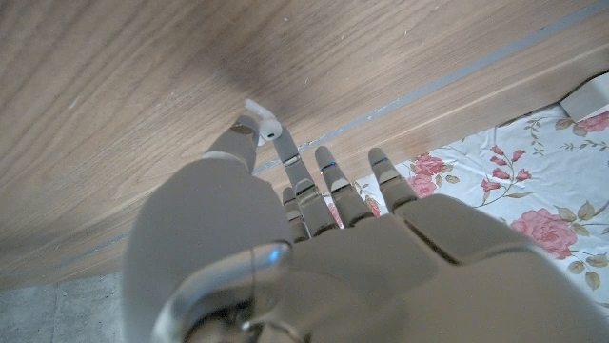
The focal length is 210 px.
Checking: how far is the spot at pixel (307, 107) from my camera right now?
The depth of the spot at pixel (307, 107) is 20.9 cm.
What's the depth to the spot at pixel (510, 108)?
Looking through the camera, the spot at pixel (510, 108) is about 36.2 cm away.
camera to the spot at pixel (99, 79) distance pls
The camera's distance to the spot at pixel (99, 79) comes out to 13.0 cm.
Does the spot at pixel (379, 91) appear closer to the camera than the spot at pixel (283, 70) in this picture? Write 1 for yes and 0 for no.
0
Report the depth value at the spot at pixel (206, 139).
The spot at pixel (206, 139) appears at a camera distance of 21.1 cm.
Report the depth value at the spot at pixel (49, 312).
The camera sees the spot at pixel (49, 312) at a depth of 60.8 cm.
